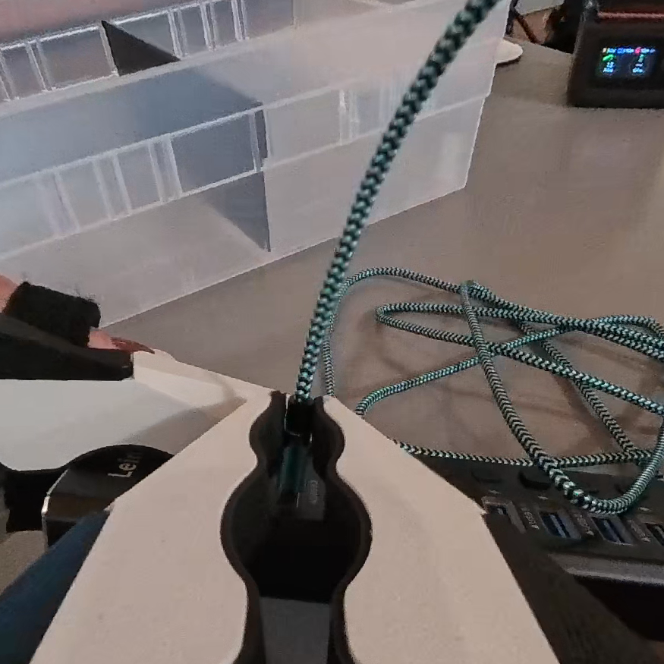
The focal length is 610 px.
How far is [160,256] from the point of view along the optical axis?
290mm

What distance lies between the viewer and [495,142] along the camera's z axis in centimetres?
44.2

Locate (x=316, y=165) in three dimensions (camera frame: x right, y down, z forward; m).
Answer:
(-0.009, -0.074, 0.314)

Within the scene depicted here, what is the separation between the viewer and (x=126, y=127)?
0.820 ft

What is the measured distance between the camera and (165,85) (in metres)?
0.25

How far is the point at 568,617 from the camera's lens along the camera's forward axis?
2.88 inches

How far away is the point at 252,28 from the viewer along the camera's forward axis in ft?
1.54

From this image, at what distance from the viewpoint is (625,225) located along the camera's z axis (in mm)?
346

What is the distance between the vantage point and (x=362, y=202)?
0.12m

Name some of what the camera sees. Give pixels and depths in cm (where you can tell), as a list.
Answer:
- lit screen (637, 57): 45.4 cm
- teal-and-black braided cable (399, 128)
- hub (659, 554): 13.2 cm
- clear plastic divided bin (171, 144)
